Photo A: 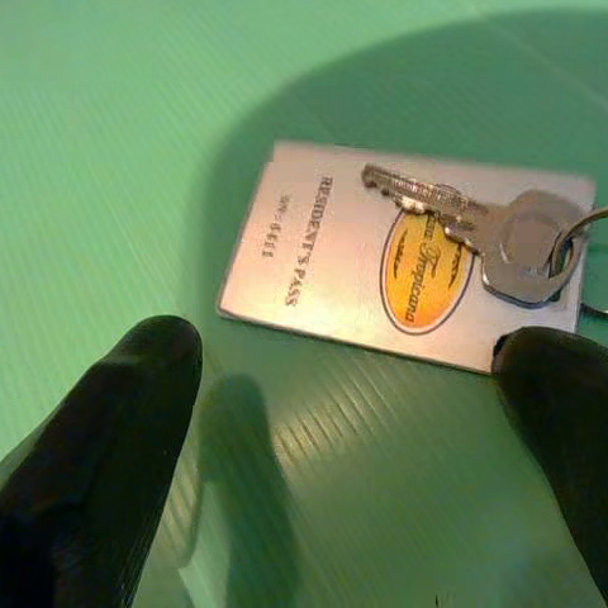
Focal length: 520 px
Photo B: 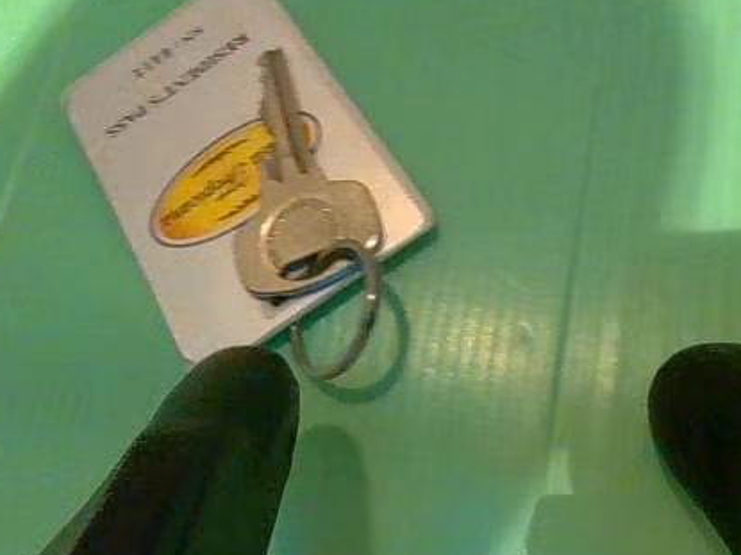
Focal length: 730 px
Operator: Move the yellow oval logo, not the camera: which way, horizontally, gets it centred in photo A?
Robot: Left
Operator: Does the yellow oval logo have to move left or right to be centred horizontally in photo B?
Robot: Right
